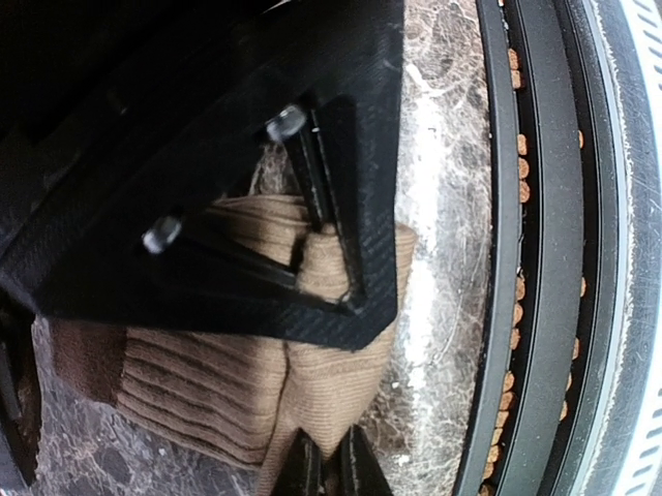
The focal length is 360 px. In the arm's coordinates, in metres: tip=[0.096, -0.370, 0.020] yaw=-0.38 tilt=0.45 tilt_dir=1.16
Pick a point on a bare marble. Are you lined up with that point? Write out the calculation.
Bare marble: pixel (95, 454)
Where the gripper would land: (328, 414)
Offset right in the image ≈ -0.092 m
Offset up in the image ≈ -0.027 m
Image right, in the arm's axes = (cos(yaw), sin(yaw)) = (cos(-0.38), sin(-0.38)) = (0.929, -0.371)
Image up, in the arm's axes = (-sin(yaw), cos(yaw)) = (0.371, 0.929)
Move = offset right * image right + offset up * image up = -0.092 * (0.929, -0.371) + (-0.027) * (0.371, 0.929) = (-0.095, 0.009) m
Target = tip + move = (0.096, -0.370) + (-0.095, 0.009) = (0.001, -0.361) m
Length of the move = sqrt((-0.095)^2 + 0.009^2) = 0.095 m
Lined up (within 0.02 m)? 0.095 >= 0.02, so no
